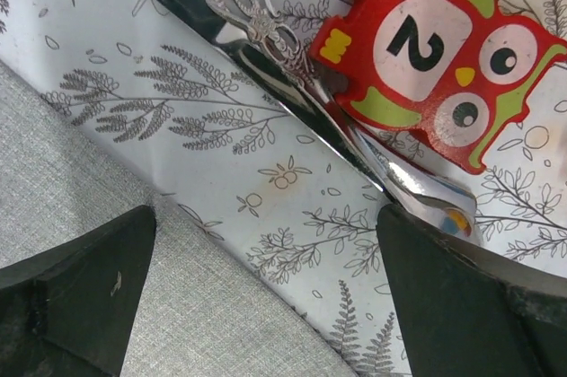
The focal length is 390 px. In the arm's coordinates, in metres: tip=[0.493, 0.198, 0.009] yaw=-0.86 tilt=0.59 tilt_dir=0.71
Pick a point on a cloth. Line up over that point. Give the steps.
Cloth: at (3, 184)
Spot straight below the gripper: (265, 211)
Error right in the picture ≈ -0.101 m
Error up in the picture ≈ 0.012 m
Picture right, in the arm's axes = (cos(yaw), sin(yaw)) = (cos(-0.86), sin(-0.86)) = (0.652, -0.758)
Picture up, in the arm's axes = (-sin(yaw), cos(yaw)) = (0.758, 0.652)
Move = error right × picture right + error up × picture up = -0.101 × (0.652, -0.758) + 0.012 × (0.758, 0.652) = (-0.057, 0.084) m
Goal = tip + move = (0.493, 0.198) + (-0.057, 0.084) = (0.436, 0.282) m
Length of the move = √((-0.057)² + 0.084²) = 0.102 m
Lined up before moving (within 0.02 m)? 0.102 ≥ 0.02, so no
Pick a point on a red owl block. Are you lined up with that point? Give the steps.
Red owl block: at (445, 62)
Spot straight below the gripper: (265, 211)
Error right in the picture ≈ 0.055 m
Error up in the picture ≈ 0.057 m
Picture right, in the arm's axes = (cos(yaw), sin(yaw)) = (cos(-0.86), sin(-0.86)) = (0.652, -0.758)
Picture up, in the arm's axes = (-sin(yaw), cos(yaw)) = (0.758, 0.652)
Move = error right × picture right + error up × picture up = 0.055 × (0.652, -0.758) + 0.057 × (0.758, 0.652) = (0.079, -0.005) m
Goal = tip + move = (0.493, 0.198) + (0.079, -0.005) = (0.572, 0.193) m
Length of the move = √(0.079² + (-0.005)²) = 0.079 m
Lined up (within 0.02 m)? 0.079 ≥ 0.02, so no
